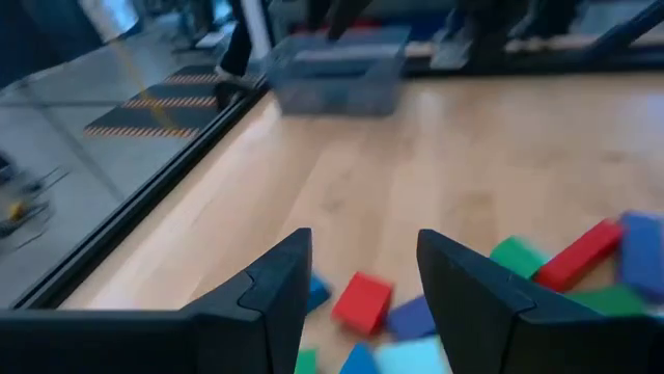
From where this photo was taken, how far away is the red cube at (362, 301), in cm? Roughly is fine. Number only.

22

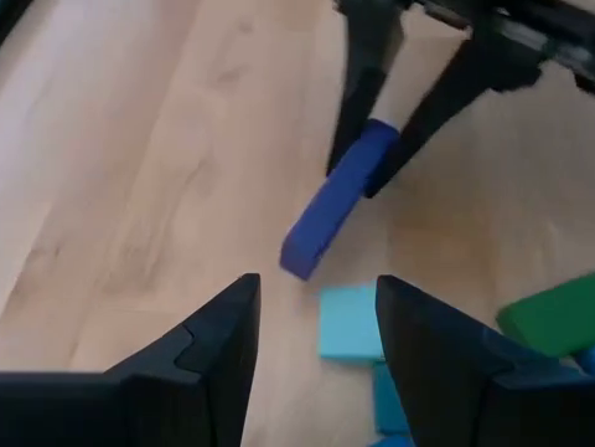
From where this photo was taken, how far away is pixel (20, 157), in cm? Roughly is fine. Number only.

25

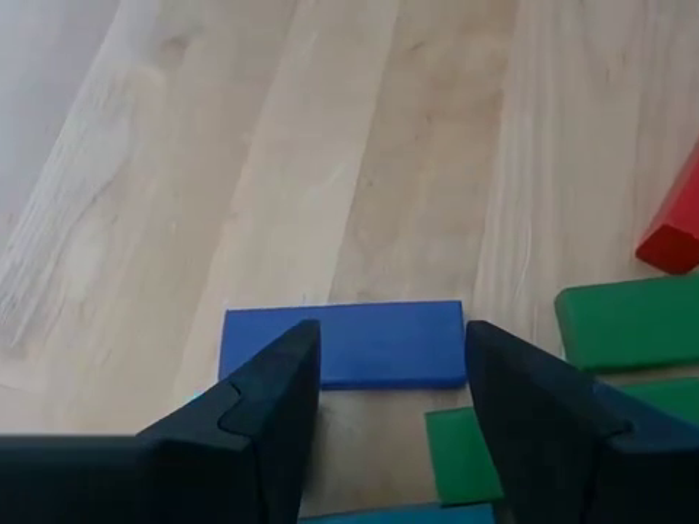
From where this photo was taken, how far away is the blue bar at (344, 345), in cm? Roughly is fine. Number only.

14

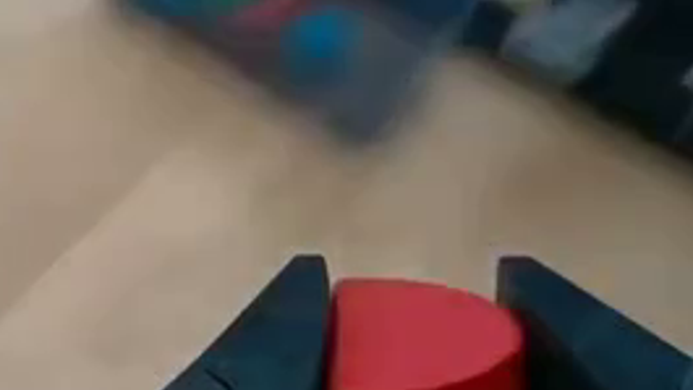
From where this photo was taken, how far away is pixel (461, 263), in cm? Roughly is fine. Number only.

42

